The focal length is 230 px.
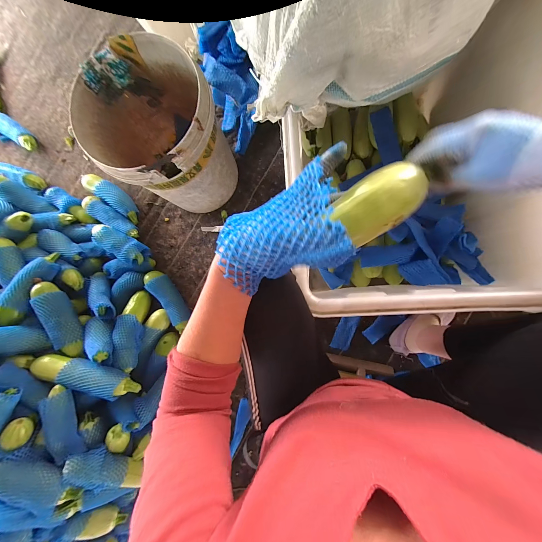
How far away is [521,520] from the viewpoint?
140mm

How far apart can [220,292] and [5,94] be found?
1.438 m

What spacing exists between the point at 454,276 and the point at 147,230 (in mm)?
958

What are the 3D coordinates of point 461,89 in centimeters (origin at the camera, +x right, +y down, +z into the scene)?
(46.1, -43.9, 56.2)

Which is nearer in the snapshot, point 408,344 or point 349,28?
point 349,28

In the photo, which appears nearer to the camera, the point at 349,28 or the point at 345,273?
the point at 349,28

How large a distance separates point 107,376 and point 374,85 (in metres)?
0.879

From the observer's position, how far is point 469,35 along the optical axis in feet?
1.168

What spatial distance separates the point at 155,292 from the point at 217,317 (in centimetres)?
58.7

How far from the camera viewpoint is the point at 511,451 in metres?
0.175

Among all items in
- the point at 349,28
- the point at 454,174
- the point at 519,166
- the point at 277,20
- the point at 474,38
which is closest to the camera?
the point at 519,166

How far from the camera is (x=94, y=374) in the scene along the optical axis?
631 millimetres

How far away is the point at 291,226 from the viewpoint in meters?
0.218

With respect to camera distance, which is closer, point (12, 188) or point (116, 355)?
point (116, 355)

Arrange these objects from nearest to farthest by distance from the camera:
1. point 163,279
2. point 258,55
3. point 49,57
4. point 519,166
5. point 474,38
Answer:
point 519,166 → point 258,55 → point 474,38 → point 163,279 → point 49,57

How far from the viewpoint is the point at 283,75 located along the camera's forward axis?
0.306 m

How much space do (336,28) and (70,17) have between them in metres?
1.327

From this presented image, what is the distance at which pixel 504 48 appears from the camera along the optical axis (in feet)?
1.508

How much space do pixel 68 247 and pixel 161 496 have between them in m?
0.877

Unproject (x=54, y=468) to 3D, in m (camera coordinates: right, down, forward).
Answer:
(-0.554, 0.506, 0.597)

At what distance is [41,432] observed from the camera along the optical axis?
599 mm

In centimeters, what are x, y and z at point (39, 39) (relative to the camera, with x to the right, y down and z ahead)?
(-96.2, -96.3, 96.9)

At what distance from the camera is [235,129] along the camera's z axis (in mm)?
792
